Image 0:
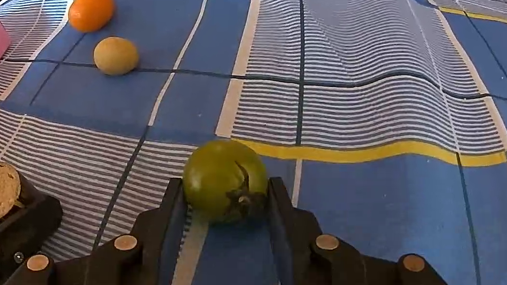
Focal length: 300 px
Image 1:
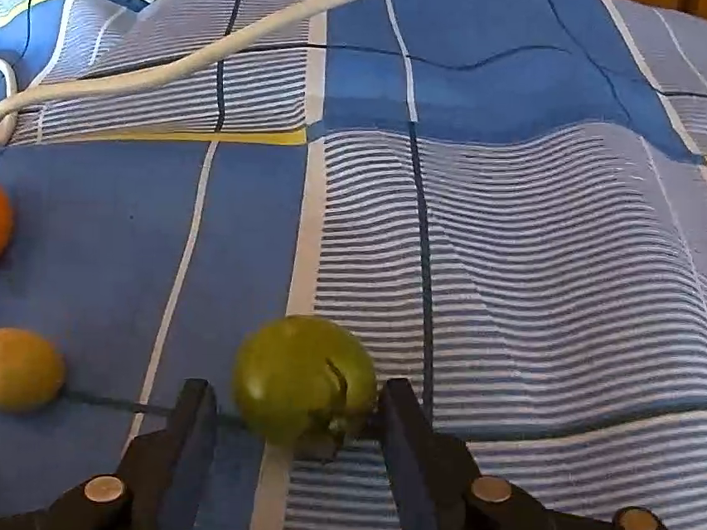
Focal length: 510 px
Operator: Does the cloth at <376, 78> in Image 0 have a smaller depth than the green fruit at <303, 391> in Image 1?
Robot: No.
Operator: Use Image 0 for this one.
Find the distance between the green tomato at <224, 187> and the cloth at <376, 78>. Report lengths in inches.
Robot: 4.4
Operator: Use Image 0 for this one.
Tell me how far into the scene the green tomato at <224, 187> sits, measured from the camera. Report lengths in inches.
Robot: 4.0
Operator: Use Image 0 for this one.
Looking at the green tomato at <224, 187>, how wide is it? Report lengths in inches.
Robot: 1.3
